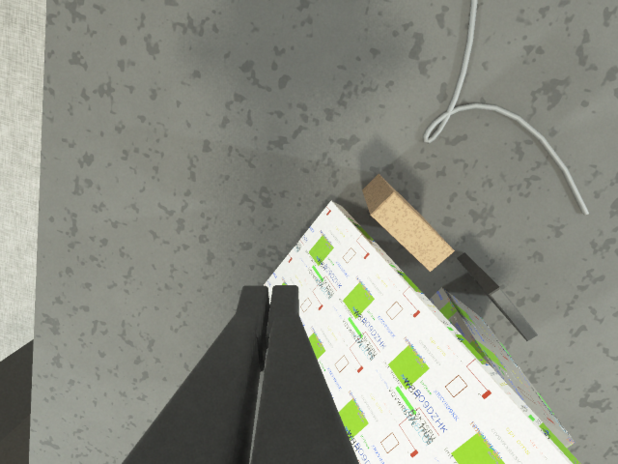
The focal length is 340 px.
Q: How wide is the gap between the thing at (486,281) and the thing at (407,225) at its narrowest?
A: around 0.047 m
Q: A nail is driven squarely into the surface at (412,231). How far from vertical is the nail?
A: around 0°
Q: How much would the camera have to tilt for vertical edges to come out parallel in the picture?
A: around 72°
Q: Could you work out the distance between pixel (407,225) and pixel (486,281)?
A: around 0.084 m
